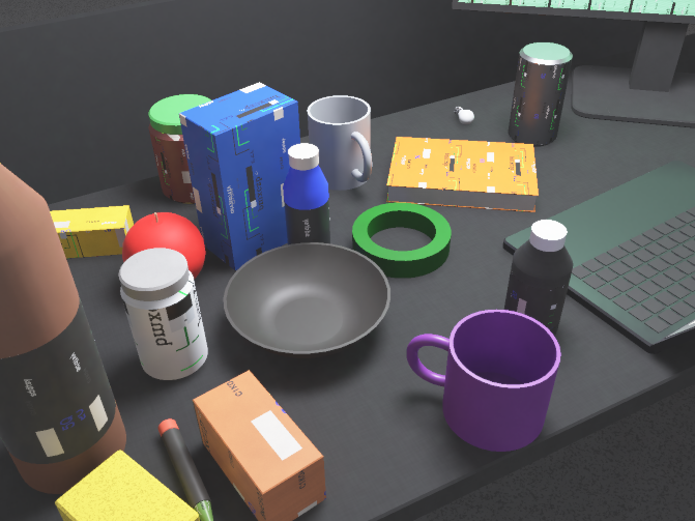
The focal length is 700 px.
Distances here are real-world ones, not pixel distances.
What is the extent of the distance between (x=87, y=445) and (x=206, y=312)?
0.209 metres

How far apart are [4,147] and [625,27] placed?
4.518 feet

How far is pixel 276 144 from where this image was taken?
28.35 inches

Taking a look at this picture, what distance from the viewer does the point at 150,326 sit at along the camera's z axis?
0.592m

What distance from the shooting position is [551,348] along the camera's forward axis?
571 millimetres

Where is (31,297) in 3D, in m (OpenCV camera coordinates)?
(-0.200, 0.024, 0.441)

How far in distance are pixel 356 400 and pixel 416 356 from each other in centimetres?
6.8

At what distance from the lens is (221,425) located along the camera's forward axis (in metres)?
0.532

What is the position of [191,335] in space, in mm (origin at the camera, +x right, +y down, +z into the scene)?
(-138, 66, 617)

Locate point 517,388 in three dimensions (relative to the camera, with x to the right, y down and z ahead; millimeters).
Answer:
(127, 96, 529)

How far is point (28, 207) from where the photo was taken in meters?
0.431

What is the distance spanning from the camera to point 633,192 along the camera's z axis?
85.1cm

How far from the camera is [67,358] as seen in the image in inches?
19.08

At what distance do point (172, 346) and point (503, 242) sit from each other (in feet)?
1.248

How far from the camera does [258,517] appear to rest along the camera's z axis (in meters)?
0.524

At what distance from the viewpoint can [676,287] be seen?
71.3 cm
